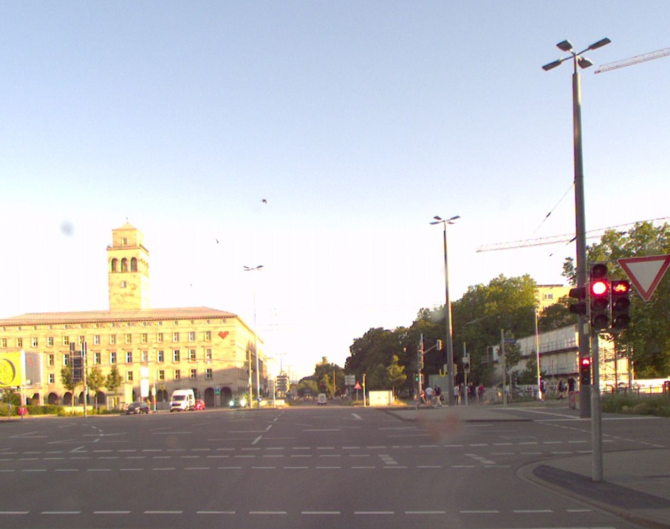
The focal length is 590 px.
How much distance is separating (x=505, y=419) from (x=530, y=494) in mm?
15641

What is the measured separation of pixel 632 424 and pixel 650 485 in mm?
12916

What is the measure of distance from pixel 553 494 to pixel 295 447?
8.47m

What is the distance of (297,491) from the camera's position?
28.8 ft

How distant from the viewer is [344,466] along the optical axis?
11749mm

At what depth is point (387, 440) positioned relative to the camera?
17425mm

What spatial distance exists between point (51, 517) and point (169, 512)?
57.3 inches

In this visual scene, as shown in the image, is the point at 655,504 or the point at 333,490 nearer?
the point at 655,504

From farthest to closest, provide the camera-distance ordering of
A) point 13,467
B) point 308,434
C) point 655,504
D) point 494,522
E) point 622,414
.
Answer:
1. point 622,414
2. point 308,434
3. point 13,467
4. point 655,504
5. point 494,522

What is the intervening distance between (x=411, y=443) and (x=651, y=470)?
273 inches

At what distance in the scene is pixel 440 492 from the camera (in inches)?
346

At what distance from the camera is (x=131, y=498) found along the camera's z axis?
8.19 metres

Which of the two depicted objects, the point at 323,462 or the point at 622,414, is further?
the point at 622,414

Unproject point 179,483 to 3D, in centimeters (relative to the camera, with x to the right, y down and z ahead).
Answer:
(-269, 367, 948)

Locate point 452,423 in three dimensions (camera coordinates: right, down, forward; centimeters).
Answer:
(474, 633, 2343)

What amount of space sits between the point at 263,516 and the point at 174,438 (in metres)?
13.5

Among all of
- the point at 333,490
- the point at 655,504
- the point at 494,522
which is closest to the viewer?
the point at 494,522

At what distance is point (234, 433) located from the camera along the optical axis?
21531mm

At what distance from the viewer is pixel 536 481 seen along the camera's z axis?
975cm

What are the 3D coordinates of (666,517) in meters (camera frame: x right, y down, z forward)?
(3.74, 2.81, 6.43)

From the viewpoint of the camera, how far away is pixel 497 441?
53.5 ft

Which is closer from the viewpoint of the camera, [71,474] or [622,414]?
[71,474]

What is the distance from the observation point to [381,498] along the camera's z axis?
8.22 metres
